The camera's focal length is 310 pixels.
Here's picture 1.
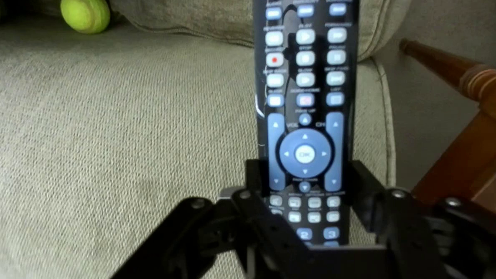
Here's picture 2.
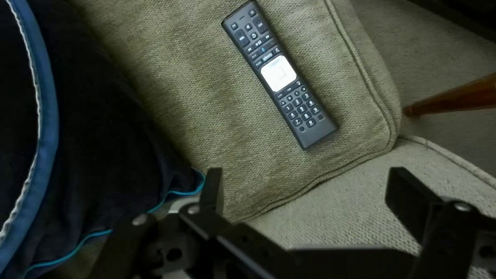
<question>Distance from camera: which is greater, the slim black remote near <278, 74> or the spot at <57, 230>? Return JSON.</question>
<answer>{"result": "slim black remote near <278, 74>"}</answer>
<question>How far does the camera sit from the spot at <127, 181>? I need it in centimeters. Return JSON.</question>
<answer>{"result_cm": 32.4}</answer>
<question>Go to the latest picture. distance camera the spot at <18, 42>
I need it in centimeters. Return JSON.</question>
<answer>{"result_cm": 27.8}</answer>
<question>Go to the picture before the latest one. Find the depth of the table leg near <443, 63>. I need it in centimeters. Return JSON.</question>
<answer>{"result_cm": 51.5}</answer>
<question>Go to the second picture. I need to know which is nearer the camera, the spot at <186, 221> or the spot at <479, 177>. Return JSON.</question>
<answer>{"result": "spot at <186, 221>"}</answer>
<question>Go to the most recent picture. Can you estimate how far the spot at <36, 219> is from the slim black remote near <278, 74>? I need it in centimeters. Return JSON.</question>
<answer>{"result_cm": 27.9}</answer>
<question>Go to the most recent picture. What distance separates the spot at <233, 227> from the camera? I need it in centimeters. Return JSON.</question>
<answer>{"result_cm": 9.6}</answer>
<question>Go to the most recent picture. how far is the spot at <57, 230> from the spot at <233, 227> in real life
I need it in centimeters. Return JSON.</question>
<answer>{"result_cm": 25.2}</answer>
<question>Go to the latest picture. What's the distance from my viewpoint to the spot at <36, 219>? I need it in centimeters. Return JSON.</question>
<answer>{"result_cm": 25.9}</answer>
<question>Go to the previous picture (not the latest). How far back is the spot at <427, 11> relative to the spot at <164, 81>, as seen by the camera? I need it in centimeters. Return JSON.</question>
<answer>{"result_cm": 42.1}</answer>
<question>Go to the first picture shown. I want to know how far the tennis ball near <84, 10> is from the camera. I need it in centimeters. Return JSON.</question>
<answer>{"result_cm": 43.3}</answer>
